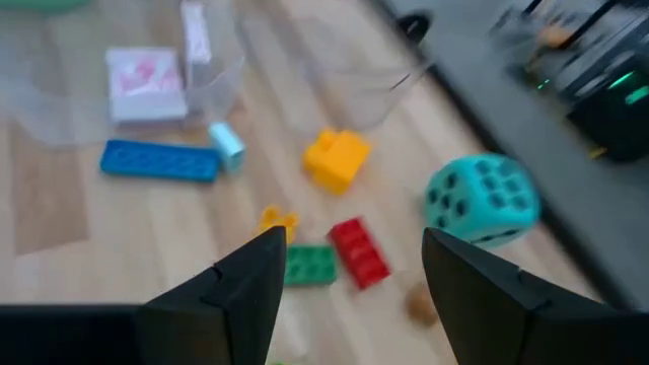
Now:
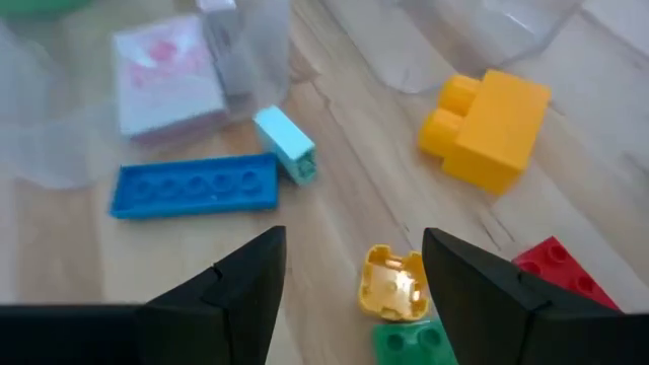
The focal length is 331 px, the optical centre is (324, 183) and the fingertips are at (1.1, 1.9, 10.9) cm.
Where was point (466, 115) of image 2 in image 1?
[328, 151]
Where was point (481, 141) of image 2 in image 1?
[332, 165]
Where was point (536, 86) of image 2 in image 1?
[365, 143]
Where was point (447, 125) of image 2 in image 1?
[318, 154]
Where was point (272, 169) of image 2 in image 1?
[214, 159]
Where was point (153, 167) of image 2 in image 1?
[131, 143]
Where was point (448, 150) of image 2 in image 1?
[317, 167]
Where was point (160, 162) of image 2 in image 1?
[136, 141]
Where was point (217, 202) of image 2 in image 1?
[174, 172]
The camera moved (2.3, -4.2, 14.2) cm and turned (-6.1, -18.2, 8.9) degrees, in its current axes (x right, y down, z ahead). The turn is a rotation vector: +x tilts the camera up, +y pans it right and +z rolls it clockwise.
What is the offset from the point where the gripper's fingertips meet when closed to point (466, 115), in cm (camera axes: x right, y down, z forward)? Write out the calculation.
In image 1: (328, 151)
Lens distortion: small
With the camera's turn undone = (328, 151) rotated by (6.1, 18.2, -8.9) degrees = (429, 103)
Disparity in x = 429 - 466 = -37 px
Pixels from centre = 429 - 324 = 105 px
Depth = (focal length * move right - pixels from centre * move ahead) / disparity = (331 * 2.3 - 105 * 14.2) / (-37) = (761.3 - 1491) / (-37) = -729.7 / (-37) = 19.7 cm
Right of the camera ~ 8.6 cm
Down from the camera ~ -4.1 cm
Offset = (right, down, depth) - fingertips = (8.6, -4.1, 19.7) - (1.1, 1.9, 10.9) = (7.5, -6.0, 8.8) cm
Between the fingers? no
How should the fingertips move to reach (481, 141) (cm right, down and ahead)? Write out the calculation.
In image 1: (332, 165)
Lens distortion: small
With the camera's turn undone = (332, 165) rotated by (6.1, 18.2, -8.9) degrees = (436, 117)
Disparity in x = 436 - 481 = -45 px
Pixels from centre = 436 - 324 = 112 px
Depth = (focal length * move right - pixels from centre * move ahead) / disparity = (331 * 2.3 - 112 * 14.2) / (-45) = (761.3 - 1590.4) / (-45) = -829.1 / (-45) = 18.4 cm
Right of the camera = (x - centre x) * depth / focal length = (481 - 324) * 18.4 / 331 = 8.7 cm
Down from the camera = (y - centre y) * depth / focal length = (141 - 183) * 18.4 / 331 = -2.3 cm
Offset = (right, down, depth) - fingertips = (8.7, -2.3, 18.4) - (1.1, 1.9, 10.9) = (7.6, -4.2, 7.5) cm
Between the fingers? no
